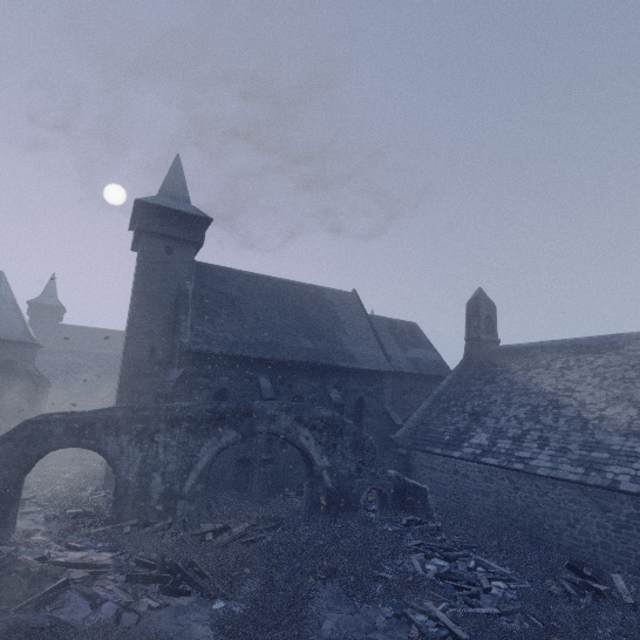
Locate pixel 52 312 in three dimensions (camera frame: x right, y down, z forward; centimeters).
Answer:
(-3620, -97, 4845)

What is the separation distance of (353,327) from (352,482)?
11.5m

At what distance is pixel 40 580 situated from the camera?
27.4 ft

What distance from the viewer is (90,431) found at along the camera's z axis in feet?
41.6

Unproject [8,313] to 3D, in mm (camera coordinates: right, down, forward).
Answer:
(-19876, -382, 22736)

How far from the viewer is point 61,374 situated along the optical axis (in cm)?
3646

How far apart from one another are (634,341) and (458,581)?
14.4 metres

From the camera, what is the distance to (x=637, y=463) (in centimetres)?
1320

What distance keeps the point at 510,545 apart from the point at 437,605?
5.74 m

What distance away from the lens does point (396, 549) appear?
1299 cm

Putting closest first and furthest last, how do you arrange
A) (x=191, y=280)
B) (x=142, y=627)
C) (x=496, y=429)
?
1. (x=142, y=627)
2. (x=496, y=429)
3. (x=191, y=280)

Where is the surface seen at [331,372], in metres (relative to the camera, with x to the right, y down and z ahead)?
(0.60, 3.14, 22.43)

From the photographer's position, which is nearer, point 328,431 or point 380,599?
point 380,599

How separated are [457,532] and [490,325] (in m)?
14.7

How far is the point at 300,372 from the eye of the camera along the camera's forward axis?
21.4 m

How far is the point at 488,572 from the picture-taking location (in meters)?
12.1

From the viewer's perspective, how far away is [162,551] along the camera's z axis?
1106 cm

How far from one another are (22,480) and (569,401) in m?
21.6

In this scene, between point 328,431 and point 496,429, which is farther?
point 496,429

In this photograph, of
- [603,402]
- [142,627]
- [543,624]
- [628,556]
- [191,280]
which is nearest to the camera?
[142,627]

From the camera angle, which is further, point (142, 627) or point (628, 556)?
point (628, 556)

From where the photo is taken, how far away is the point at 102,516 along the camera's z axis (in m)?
13.1

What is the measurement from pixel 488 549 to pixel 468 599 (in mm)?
4001
